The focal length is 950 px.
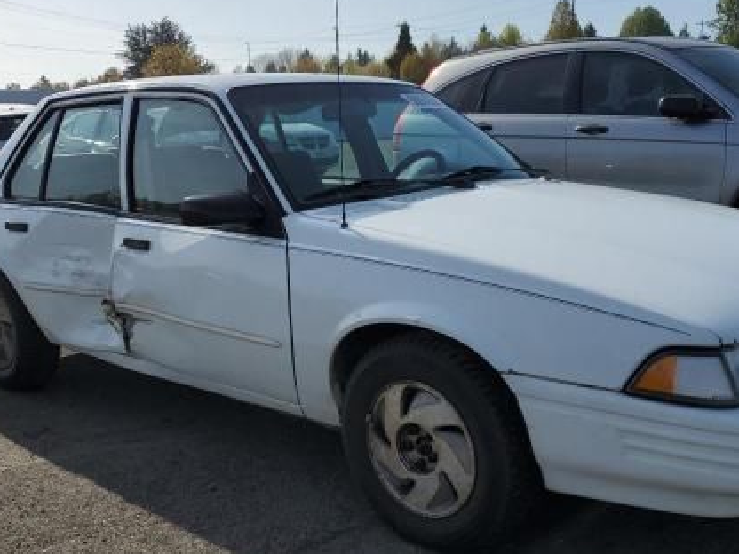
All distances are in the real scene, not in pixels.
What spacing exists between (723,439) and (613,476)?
344 mm

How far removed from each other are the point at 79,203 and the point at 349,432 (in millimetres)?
2039

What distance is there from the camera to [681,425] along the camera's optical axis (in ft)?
8.40

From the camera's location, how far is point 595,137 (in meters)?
6.86

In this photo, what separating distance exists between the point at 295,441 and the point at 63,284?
1356mm

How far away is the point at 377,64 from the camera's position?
65.0 meters

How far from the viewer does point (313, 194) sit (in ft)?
12.2

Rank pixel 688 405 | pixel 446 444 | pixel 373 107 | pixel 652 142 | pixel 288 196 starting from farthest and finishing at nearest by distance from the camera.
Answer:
pixel 652 142 > pixel 373 107 > pixel 288 196 > pixel 446 444 > pixel 688 405

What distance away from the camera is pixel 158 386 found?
532cm

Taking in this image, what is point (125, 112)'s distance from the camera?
444cm

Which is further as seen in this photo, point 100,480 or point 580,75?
point 580,75

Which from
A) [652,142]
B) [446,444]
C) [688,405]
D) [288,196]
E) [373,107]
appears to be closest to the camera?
[688,405]

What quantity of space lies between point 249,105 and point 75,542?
184cm

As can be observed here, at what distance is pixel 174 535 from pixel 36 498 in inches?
29.6

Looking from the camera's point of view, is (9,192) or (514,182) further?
(9,192)

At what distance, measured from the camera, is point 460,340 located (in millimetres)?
2927

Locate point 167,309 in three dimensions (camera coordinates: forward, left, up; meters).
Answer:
(4.01, 0.84, -0.14)

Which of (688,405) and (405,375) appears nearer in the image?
(688,405)

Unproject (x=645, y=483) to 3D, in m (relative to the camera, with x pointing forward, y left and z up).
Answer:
(2.67, -0.79, -0.59)

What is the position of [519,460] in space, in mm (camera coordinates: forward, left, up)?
(2905, -464, -568)

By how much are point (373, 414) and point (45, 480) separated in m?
1.65

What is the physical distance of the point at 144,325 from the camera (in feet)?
13.7

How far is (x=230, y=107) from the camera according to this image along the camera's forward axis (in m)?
3.95
